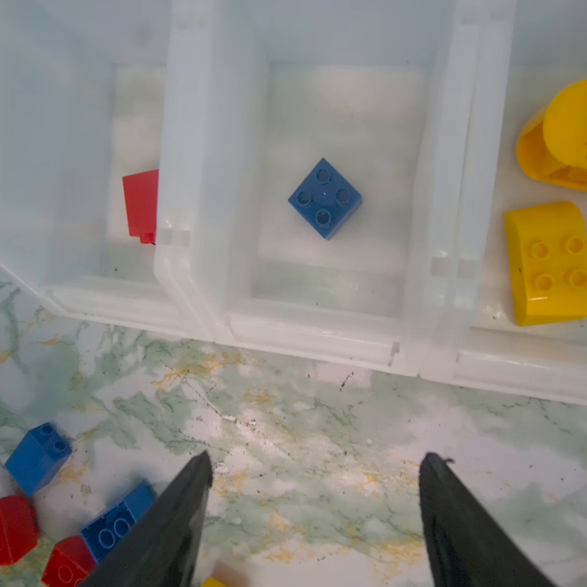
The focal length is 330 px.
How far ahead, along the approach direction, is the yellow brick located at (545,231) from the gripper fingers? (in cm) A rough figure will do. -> Roughly 10 cm ahead of the tips.
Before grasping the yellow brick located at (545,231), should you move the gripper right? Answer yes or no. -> Yes.
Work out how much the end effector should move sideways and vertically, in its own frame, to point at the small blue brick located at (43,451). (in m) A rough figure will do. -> Go 0.20 m to the left and 0.13 m down.
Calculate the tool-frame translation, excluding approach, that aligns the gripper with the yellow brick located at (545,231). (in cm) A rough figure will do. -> The sideways and vertical offset from the gripper's axis to the yellow brick located at (545,231) is 13 cm to the right and 3 cm up.
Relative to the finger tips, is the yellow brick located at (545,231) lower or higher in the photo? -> The yellow brick located at (545,231) is higher in the photo.
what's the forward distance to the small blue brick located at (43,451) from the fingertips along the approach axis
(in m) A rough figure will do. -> About 0.11 m, forward only.
